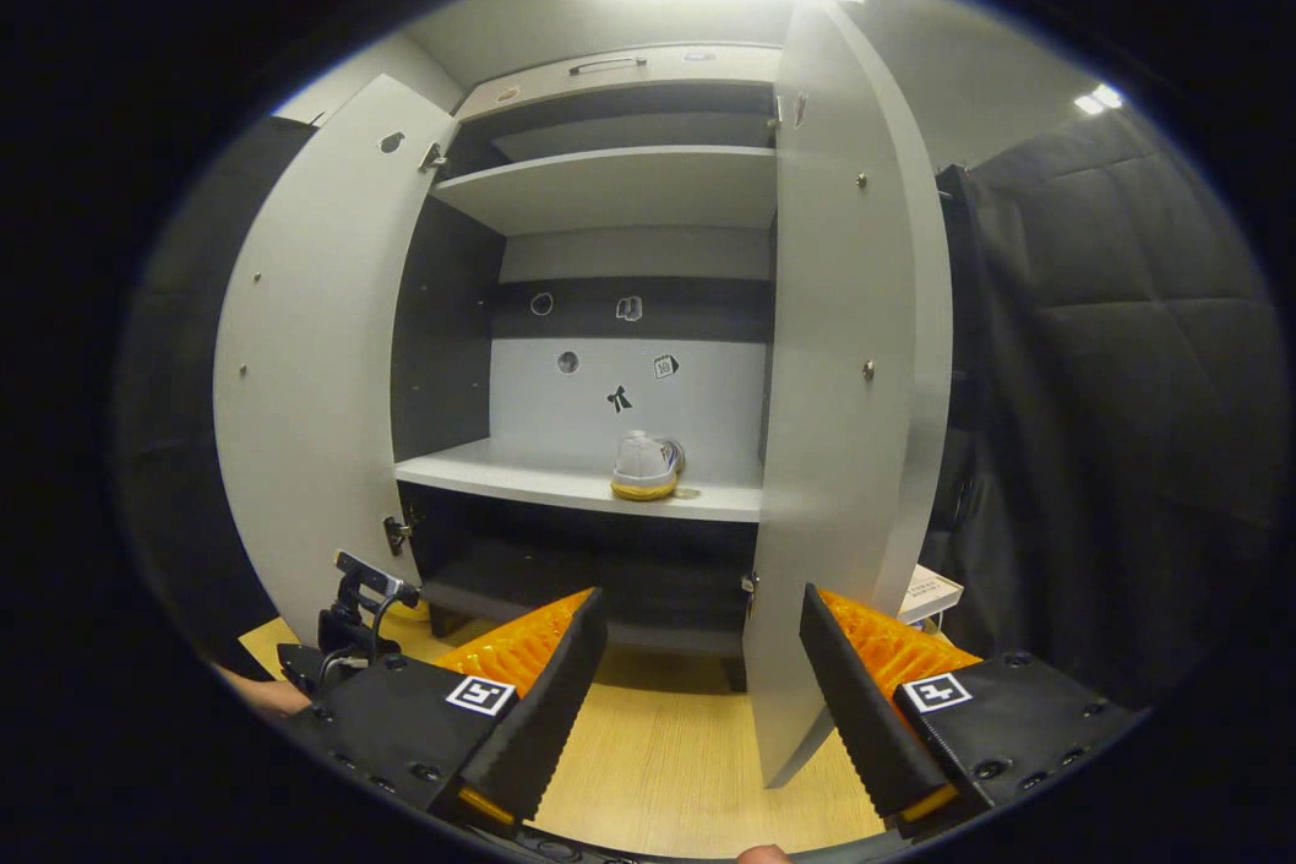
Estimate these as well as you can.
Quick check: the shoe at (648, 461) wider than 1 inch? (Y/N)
Y
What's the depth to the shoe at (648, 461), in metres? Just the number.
0.382
